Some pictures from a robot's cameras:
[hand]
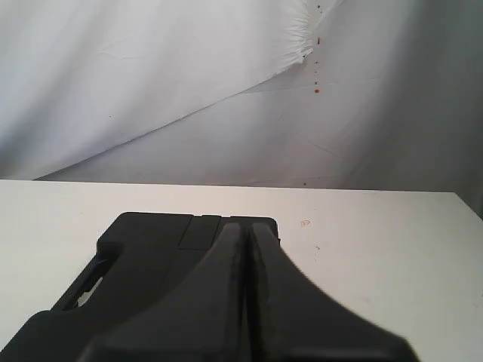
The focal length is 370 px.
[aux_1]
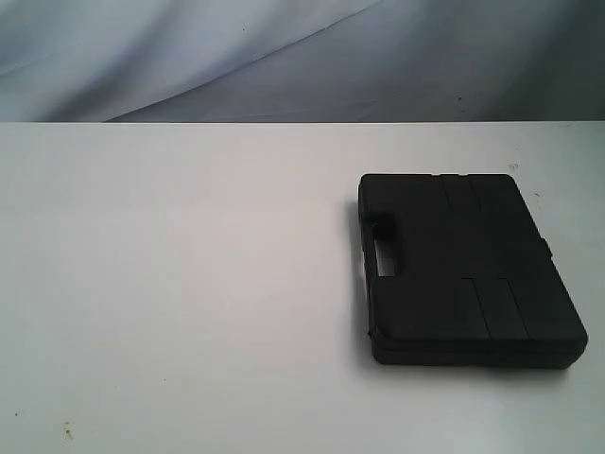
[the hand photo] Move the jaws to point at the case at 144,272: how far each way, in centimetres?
9.9 to the left / 16.6 down
